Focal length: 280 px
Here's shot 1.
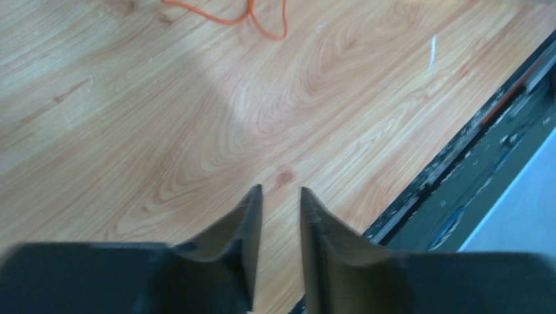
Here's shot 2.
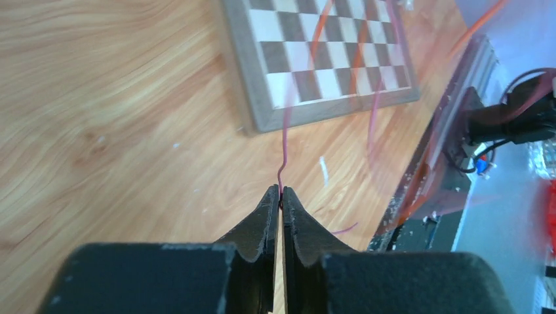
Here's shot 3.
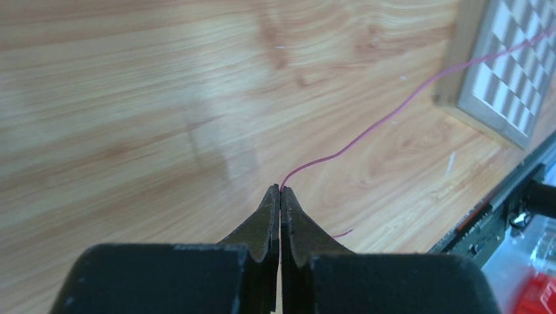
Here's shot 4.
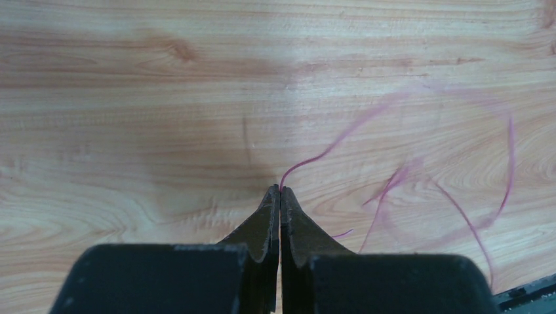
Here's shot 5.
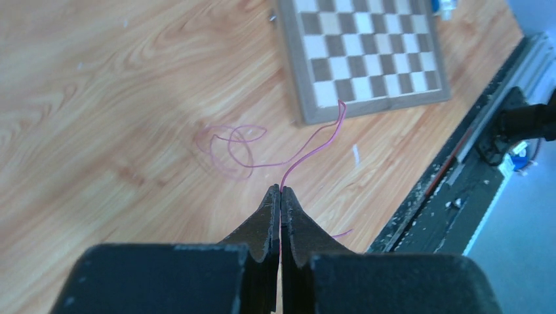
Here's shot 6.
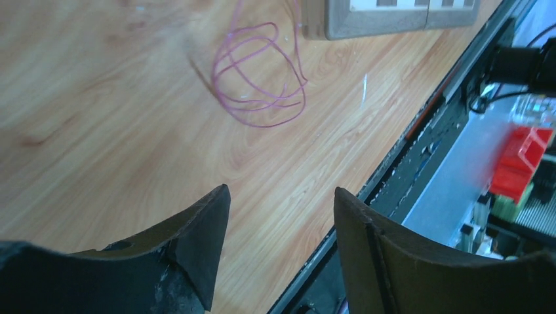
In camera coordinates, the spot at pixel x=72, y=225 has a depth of 15 cm.
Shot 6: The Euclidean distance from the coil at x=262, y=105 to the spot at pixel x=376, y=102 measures 16 cm.
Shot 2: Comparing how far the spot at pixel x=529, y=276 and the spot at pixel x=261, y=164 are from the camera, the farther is the spot at pixel x=529, y=276.
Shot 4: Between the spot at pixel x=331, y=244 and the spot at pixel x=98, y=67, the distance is 11 cm.
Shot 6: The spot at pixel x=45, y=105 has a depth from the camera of 13 cm.
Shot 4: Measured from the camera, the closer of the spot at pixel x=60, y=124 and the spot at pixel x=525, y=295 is the spot at pixel x=60, y=124.
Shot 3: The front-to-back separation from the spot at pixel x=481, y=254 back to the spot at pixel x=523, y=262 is 23 cm.
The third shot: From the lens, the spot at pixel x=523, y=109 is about 39 cm away.
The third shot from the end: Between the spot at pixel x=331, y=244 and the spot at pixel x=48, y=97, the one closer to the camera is the spot at pixel x=331, y=244.
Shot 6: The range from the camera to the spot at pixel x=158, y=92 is 16 cm.
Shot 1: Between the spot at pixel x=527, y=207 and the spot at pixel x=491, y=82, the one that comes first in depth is the spot at pixel x=491, y=82.
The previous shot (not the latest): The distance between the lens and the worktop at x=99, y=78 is 28 cm.
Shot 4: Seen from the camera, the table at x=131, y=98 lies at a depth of 11 cm.
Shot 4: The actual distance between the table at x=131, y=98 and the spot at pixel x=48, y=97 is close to 3 cm.
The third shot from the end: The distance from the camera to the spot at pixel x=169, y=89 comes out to 12 cm.
